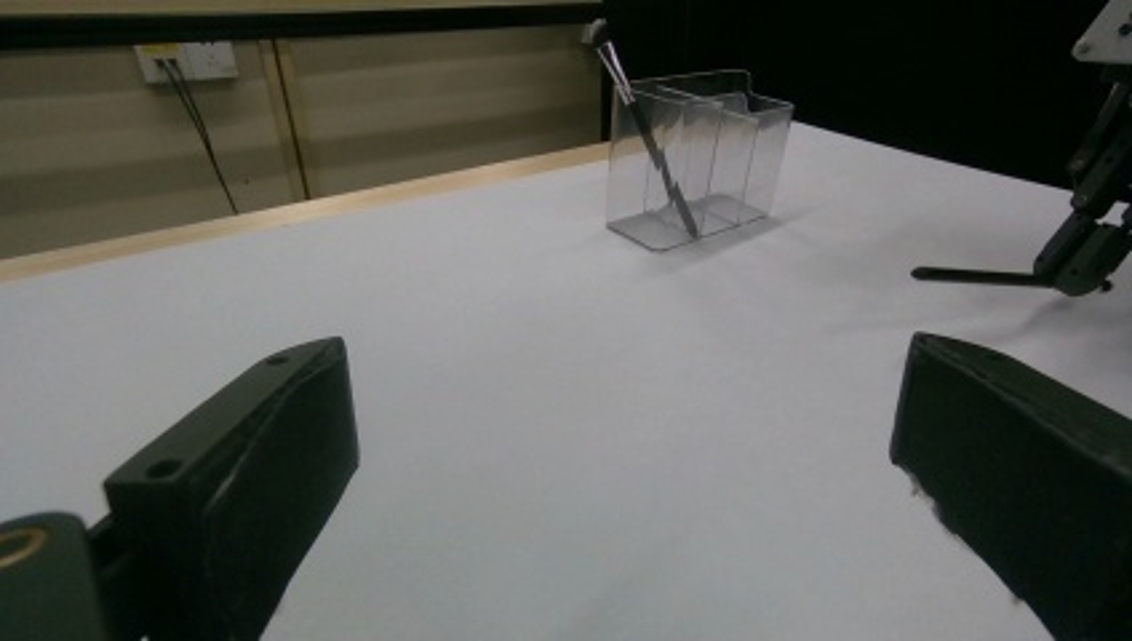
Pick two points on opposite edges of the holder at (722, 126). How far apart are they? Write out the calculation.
Real span ≈ 12.1 cm
Opposite edges: (699, 73), (699, 236)
Span in the image = 236 − 73 = 163 px
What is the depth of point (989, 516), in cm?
7.4
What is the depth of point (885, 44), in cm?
93.7
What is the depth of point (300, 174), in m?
1.422
